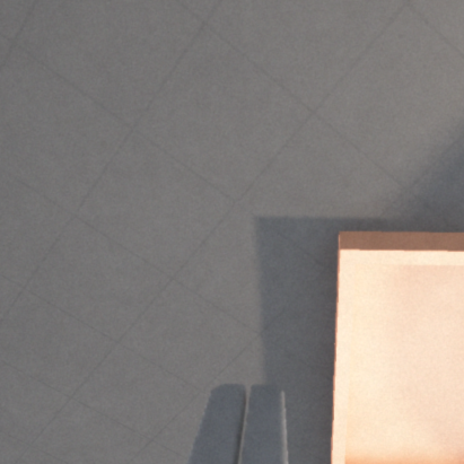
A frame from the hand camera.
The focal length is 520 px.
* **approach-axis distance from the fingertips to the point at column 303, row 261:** 8.7 centimetres
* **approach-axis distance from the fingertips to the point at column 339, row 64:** 8.9 centimetres
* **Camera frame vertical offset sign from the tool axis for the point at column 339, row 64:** up
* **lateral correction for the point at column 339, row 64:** right
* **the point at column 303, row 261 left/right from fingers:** right by 0.9 centimetres
